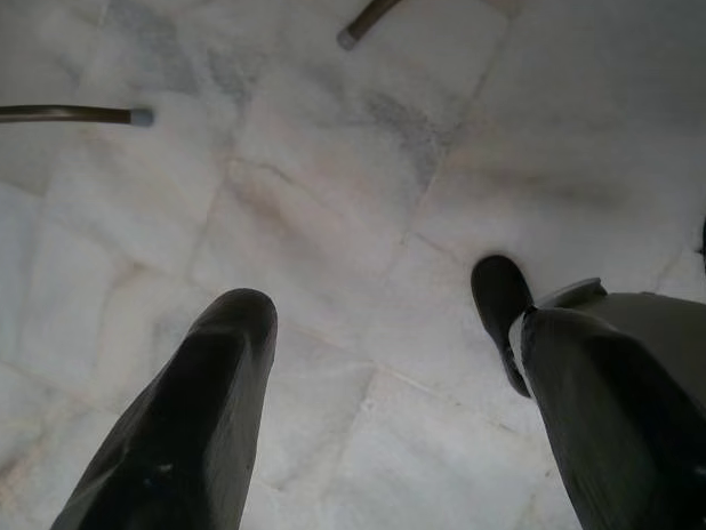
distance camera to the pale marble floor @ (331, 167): 65.6cm.
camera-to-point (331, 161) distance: 65.5cm.
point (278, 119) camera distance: 66.5cm.
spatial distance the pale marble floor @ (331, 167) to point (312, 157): 3.2cm.
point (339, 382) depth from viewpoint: 67.8cm.
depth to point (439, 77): 61.8cm.
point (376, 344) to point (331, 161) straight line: 26.8cm.
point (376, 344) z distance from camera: 66.3cm.
